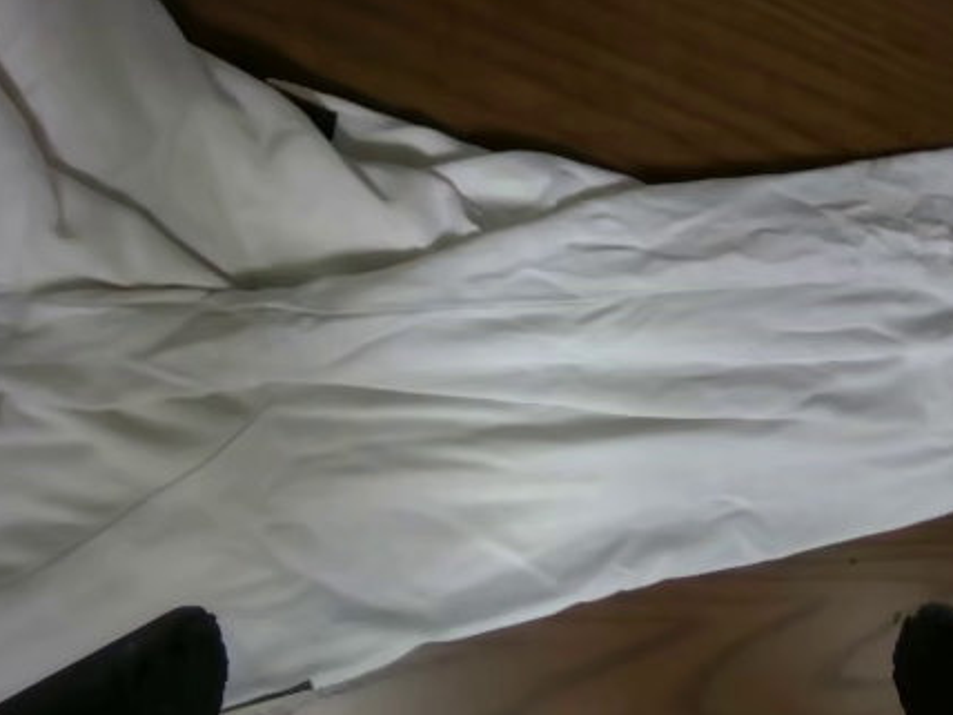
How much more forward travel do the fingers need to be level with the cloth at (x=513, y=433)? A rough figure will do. 17 centimeters
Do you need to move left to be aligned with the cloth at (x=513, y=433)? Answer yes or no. yes
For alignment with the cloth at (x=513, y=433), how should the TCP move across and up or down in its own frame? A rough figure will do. 2 centimeters left / 6 centimeters down
